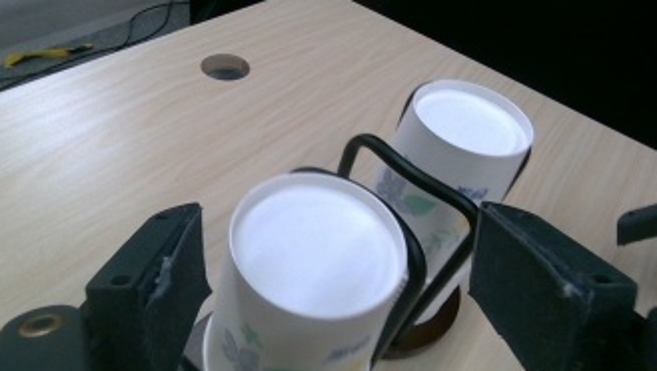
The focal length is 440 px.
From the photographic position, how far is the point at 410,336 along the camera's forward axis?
0.842 feet

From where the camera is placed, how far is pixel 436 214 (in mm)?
197

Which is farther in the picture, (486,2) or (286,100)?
(486,2)

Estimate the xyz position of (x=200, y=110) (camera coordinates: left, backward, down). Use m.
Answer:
(0.114, -0.382, -0.067)

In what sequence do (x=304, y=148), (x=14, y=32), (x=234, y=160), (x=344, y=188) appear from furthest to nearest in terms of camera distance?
(x=14, y=32) → (x=304, y=148) → (x=234, y=160) → (x=344, y=188)

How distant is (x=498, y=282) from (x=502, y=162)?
0.099 meters

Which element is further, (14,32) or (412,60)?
(14,32)

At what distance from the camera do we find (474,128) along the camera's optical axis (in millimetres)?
191

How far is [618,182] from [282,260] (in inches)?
16.30

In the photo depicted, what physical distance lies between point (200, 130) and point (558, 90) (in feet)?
2.195

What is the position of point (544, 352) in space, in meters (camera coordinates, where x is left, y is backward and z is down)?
(-0.037, -0.075, 0.029)

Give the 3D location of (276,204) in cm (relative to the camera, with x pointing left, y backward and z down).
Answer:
(1.7, -14.1, 0.6)

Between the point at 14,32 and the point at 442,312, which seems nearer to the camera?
the point at 442,312

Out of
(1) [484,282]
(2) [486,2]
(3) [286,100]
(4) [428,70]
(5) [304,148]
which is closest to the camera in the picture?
(1) [484,282]

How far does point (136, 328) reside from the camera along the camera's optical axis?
6.5 centimetres

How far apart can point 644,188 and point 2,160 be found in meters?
0.549

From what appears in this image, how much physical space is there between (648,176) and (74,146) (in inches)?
20.48

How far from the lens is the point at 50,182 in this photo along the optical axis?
0.297 meters

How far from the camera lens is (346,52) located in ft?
1.642

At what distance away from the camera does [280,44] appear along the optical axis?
486mm

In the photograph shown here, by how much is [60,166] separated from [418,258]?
0.279 metres

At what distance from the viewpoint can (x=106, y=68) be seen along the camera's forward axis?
1.311ft

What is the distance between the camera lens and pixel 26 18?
1.457 meters
